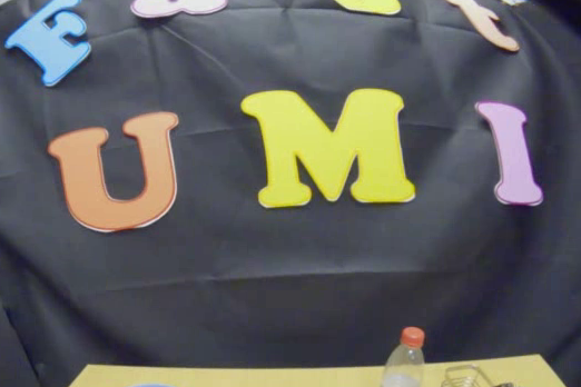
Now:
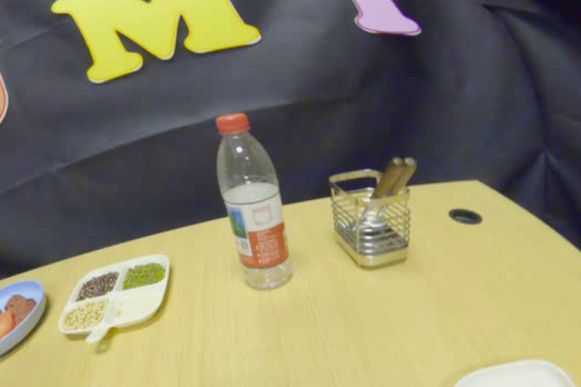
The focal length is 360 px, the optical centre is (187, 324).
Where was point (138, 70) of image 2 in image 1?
[304, 205]
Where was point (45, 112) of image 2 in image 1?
[208, 218]
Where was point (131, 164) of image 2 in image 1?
[276, 294]
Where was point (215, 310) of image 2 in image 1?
out of view
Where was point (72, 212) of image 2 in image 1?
[209, 323]
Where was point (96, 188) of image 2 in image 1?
[238, 307]
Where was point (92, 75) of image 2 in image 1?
[263, 197]
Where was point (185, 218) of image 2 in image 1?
[304, 350]
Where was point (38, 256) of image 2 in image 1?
[162, 353]
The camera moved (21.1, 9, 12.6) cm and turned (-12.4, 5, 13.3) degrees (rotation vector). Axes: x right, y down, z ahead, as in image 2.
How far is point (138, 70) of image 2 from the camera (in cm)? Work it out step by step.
Match in image 1: (304, 205)
Lens distortion: too large to triangulate
Depth by eye ~ 53.6 cm
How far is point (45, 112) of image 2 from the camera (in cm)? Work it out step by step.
Match in image 1: (208, 218)
Lens distortion: too large to triangulate
Depth by eye ~ 58.6 cm
